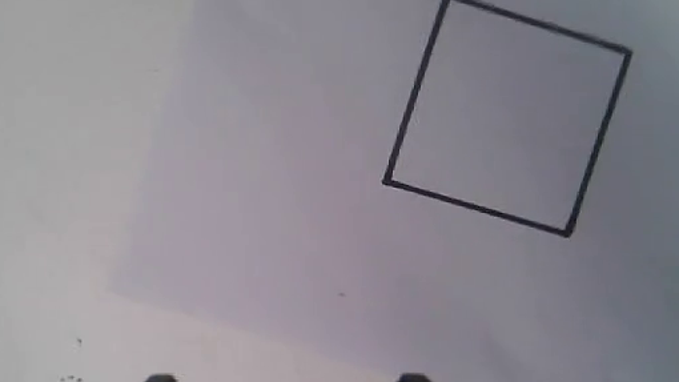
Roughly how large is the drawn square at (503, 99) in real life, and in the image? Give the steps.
Physical size ≈ 8.3 cm
Edge pixels: (470, 209), (529, 18)
Size in the image = √((529 - 470)² + (209 - 18)²) = 200 px
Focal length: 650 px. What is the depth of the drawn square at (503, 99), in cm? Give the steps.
Distance from the camera = focal length · physical size / size in the image = 650 · 8.3 / 200 = 27.0 cm
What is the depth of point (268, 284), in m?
0.274
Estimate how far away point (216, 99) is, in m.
0.275
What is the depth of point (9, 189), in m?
0.275
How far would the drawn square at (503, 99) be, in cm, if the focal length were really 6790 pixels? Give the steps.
Distance from the camera = focal length · physical size / size in the image = 6790 · 8.3 / 200 = 281.8 cm
